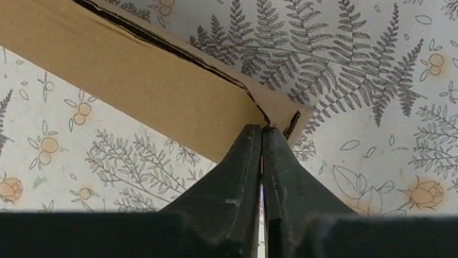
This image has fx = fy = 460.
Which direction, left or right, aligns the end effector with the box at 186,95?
left
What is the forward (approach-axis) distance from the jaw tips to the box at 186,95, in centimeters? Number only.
2.2
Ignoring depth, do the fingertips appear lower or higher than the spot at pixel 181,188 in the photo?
higher
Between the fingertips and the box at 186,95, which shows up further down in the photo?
the fingertips
